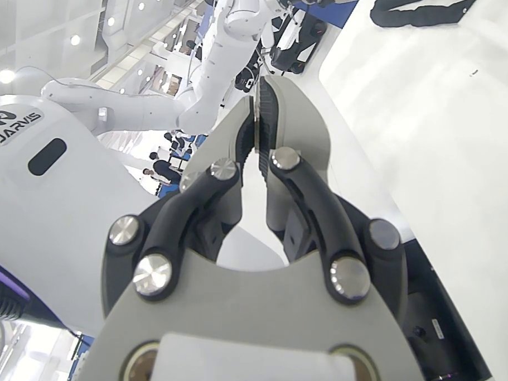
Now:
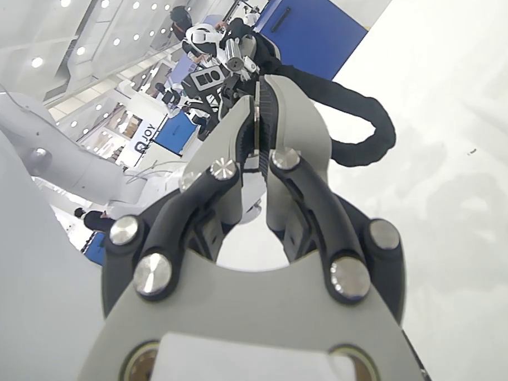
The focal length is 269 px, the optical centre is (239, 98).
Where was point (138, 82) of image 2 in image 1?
[170, 43]
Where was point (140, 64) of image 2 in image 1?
[168, 25]
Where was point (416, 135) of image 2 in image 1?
[427, 62]
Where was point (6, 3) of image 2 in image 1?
out of view
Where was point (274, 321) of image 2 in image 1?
on the gripper
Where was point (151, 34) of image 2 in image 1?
out of view
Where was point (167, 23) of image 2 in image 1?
out of view
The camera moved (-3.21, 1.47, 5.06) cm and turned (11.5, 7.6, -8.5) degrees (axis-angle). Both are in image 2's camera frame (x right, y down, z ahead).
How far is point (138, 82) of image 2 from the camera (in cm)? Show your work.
In image 1: (170, 43)
Lens distortion: small
Without the rotation = (170, 43) rotated by (-11.5, -7.6, 8.5) degrees = (138, 84)
Disparity in y = 84 − 82 = 2 px, too small to triangulate
Depth ≈ 594.2 cm
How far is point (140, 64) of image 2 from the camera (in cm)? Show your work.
In image 1: (168, 25)
Lens distortion: small
Without the rotation = (168, 25) rotated by (-11.5, -7.6, 8.5) degrees = (140, 66)
Disparity in y = 66 − 64 = 2 px, too small to triangulate
Depth ≈ 609.8 cm
